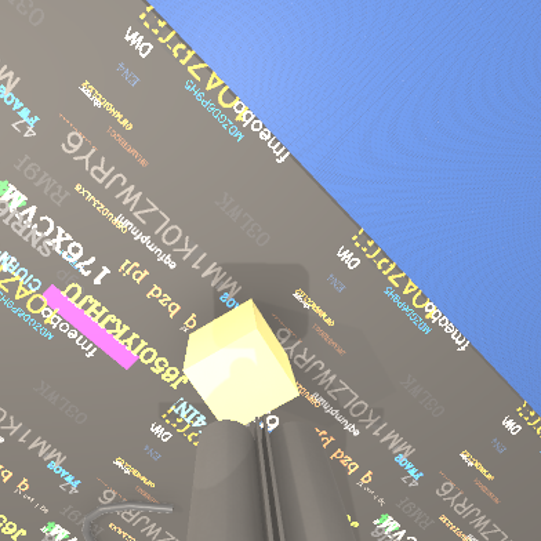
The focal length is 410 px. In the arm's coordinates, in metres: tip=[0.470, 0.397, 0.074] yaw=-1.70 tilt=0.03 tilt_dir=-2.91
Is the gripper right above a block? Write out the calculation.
Block: pixel (239, 366)
Where the gripper would land: (238, 270)
Error right in the image: about 0.001 m
Error up in the image: about -0.039 m
Image right, in the arm's axes = (cos(yaw), sin(yaw)) = (cos(-1.70), sin(-1.70)) = (-0.129, -0.992)
Image up, in the arm's axes = (-sin(yaw), cos(yaw)) = (0.992, -0.129)
Move = error right * image right + error up * image up = 0.001 * (-0.129, -0.992) + (-0.039) * (0.992, -0.129) = (-0.039, 0.004) m
Target = tip + move = (0.470, 0.397) + (-0.039, 0.004) = (0.431, 0.401) m
Length of the move = sqrt((-0.039)^2 + 0.004^2) = 0.039 m
Lined up (within 0.02 m)? 0.039 >= 0.02, so no
